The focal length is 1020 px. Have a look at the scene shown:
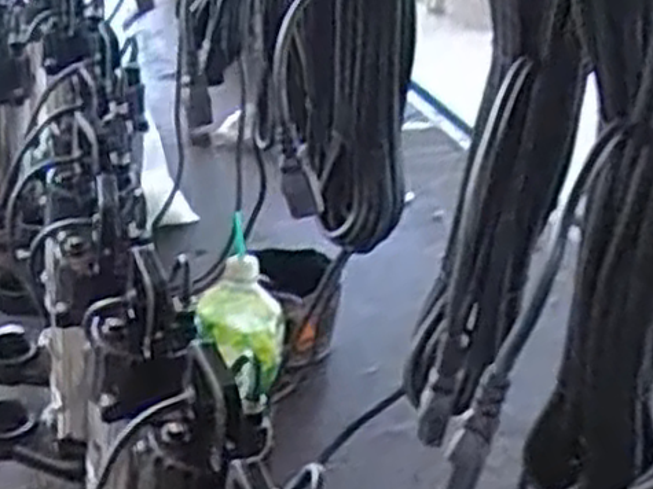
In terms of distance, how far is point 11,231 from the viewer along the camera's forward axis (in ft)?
4.26

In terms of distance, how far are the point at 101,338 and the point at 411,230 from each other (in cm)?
78.9

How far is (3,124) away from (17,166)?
13.6 centimetres

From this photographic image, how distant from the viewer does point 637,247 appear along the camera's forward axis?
1.678 feet

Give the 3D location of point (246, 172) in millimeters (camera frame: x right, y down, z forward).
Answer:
(-108, -97, 1374)

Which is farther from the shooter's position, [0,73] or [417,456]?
[0,73]

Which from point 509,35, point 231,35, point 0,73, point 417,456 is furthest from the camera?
point 0,73

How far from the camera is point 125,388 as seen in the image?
2.603 ft

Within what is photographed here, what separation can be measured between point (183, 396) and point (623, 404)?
30.7 cm

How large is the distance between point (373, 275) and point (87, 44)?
49.5cm

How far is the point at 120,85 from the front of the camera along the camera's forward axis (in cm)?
113.3

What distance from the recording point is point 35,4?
1.41 meters

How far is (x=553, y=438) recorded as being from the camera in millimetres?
598

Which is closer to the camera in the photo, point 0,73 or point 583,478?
point 583,478

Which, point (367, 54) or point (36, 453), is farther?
point (36, 453)

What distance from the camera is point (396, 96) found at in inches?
30.68

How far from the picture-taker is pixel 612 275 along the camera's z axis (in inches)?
20.59

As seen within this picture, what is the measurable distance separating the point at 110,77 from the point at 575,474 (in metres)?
0.72

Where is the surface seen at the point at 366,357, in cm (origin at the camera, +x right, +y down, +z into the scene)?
(4.9, 14.0, 127.7)

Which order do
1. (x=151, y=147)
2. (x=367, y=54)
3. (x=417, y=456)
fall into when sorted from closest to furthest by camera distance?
1. (x=367, y=54)
2. (x=417, y=456)
3. (x=151, y=147)

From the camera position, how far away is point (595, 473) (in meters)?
0.60

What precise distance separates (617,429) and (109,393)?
1.307 ft

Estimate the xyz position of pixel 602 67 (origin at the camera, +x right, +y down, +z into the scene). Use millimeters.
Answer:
(124, -80, 468)
